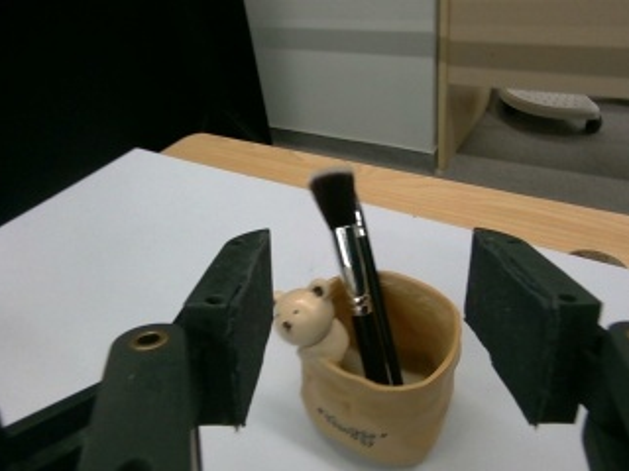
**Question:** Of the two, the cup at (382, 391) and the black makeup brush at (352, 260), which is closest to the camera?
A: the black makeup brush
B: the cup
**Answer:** B

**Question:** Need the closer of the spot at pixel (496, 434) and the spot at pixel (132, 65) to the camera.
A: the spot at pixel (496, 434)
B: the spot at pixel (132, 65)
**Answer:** A

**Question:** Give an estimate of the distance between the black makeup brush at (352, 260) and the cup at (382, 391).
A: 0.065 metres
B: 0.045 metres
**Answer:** A

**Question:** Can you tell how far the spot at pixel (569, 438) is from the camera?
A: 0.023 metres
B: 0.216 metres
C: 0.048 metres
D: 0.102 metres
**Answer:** B

